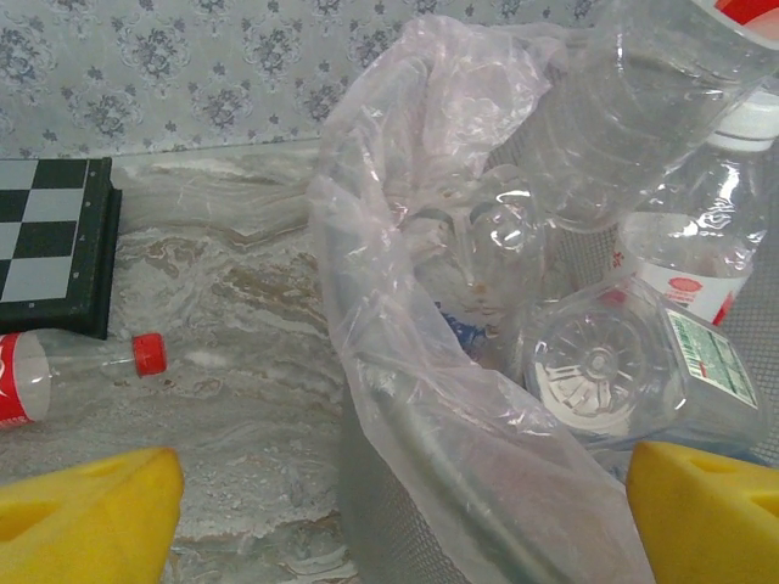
1. To get the chequered board at x=57, y=203 onto the red cap at x=147, y=346, is the required image direction down or up?
down
2. The red cap at x=147, y=346 narrower than 0.3 in? Return a boolean.
False
